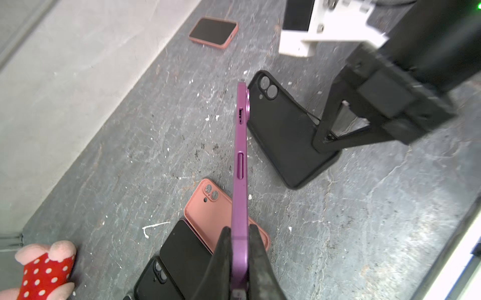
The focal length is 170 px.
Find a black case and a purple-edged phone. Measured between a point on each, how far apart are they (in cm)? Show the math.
Black case: pixel (281, 125), depth ~ 22.0 cm
Purple-edged phone: pixel (239, 233), depth ~ 7.2 cm
Offset across the image ~ 8.0 cm
Depth offset = 22.0 - 7.2 = 14.8 cm
Distance = sqrt(offset across the image**2 + depth offset**2) = sqrt(8.0**2 + 14.8**2) = 16.8 cm
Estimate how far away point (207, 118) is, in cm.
36.3
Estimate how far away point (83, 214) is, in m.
0.421
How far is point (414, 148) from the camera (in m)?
0.211
